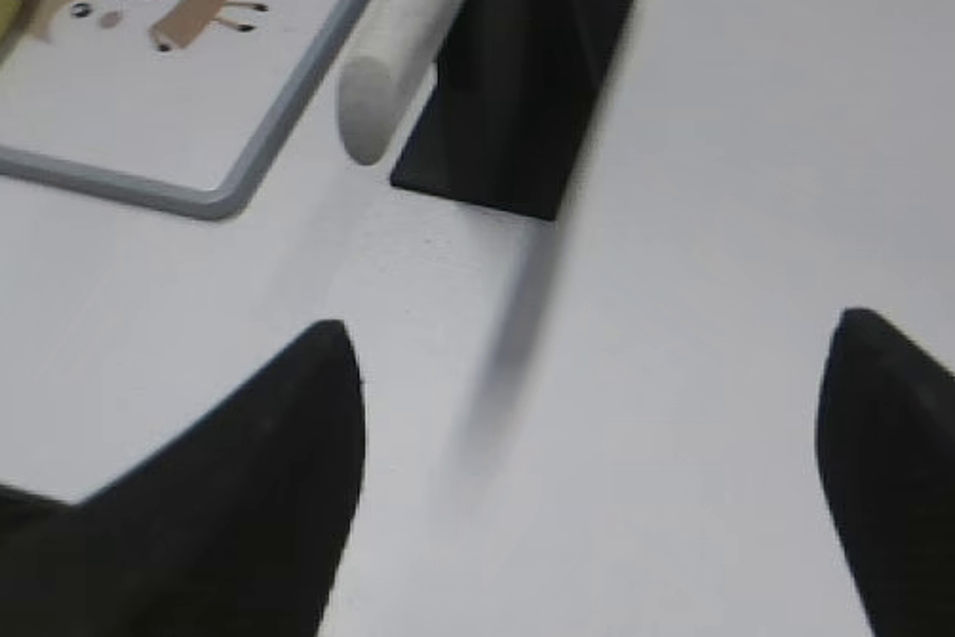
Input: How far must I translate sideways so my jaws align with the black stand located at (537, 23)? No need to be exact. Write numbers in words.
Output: two centimetres to the left
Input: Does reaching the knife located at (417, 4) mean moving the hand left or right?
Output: left
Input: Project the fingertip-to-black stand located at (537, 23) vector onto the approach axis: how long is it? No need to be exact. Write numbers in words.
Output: thirty-one centimetres
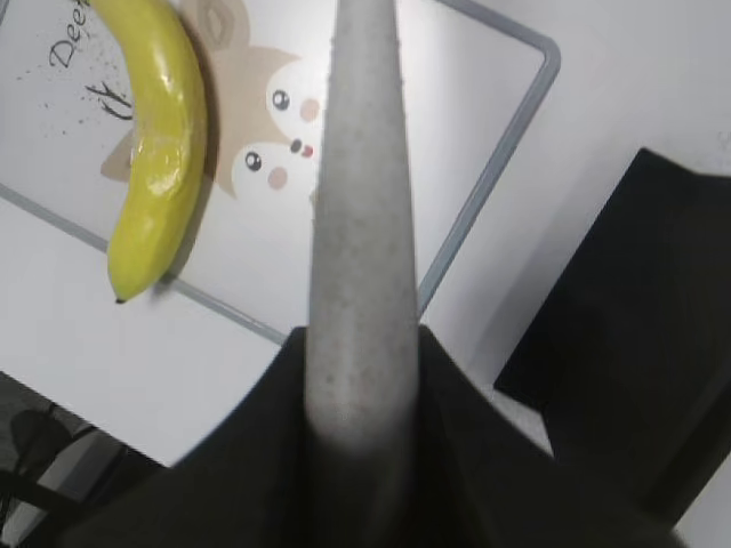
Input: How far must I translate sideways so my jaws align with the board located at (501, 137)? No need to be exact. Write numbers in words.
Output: eight centimetres to the right
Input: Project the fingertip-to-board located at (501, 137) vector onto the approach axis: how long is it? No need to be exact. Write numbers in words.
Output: nineteen centimetres
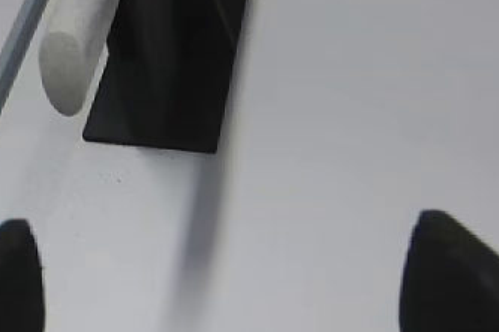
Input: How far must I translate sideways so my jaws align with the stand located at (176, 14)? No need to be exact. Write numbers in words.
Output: two centimetres to the left
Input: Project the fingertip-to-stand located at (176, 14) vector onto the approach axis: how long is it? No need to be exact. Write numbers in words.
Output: thirty centimetres
